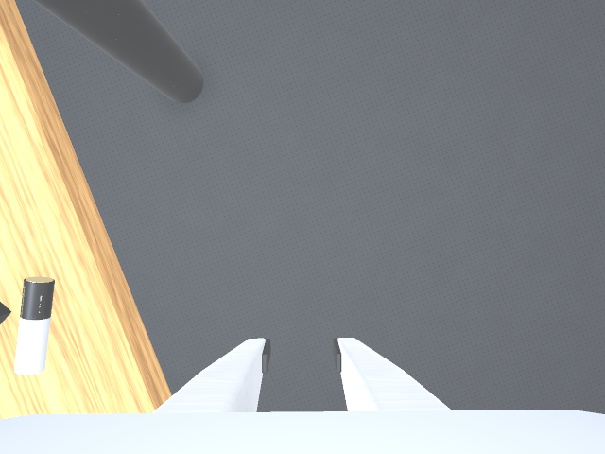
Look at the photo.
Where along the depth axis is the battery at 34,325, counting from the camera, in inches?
9.0 inches.
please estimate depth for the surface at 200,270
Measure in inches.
The surface at 200,270 sits about 37.1 inches away.
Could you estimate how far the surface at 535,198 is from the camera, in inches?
Its depth is about 36.3 inches.
